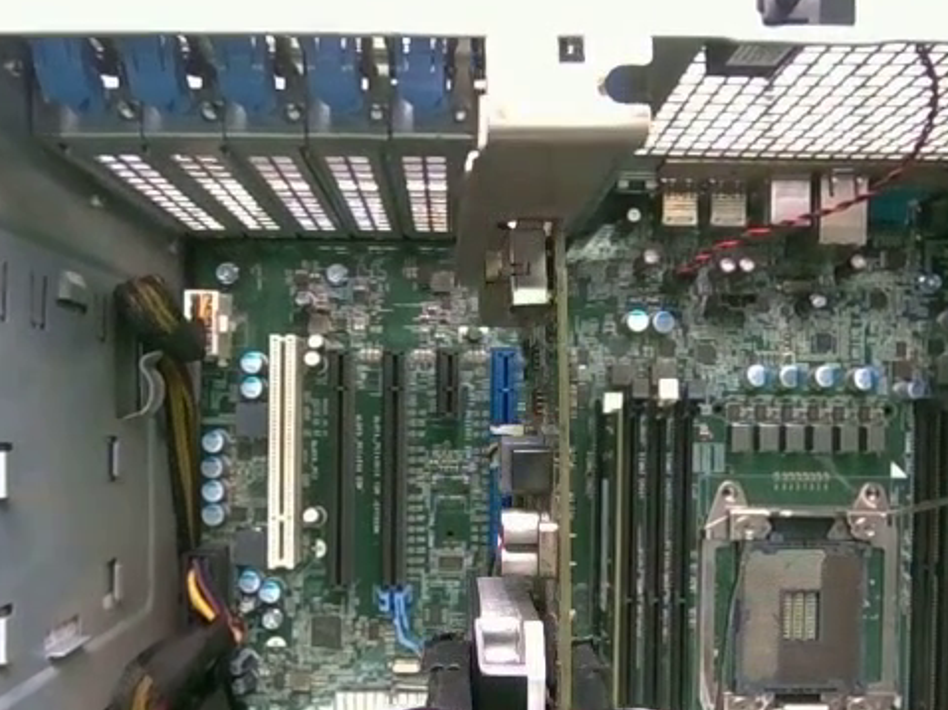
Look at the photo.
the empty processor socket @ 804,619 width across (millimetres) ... 48
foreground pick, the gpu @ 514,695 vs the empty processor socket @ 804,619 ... gpu
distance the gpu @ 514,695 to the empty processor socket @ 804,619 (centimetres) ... 22
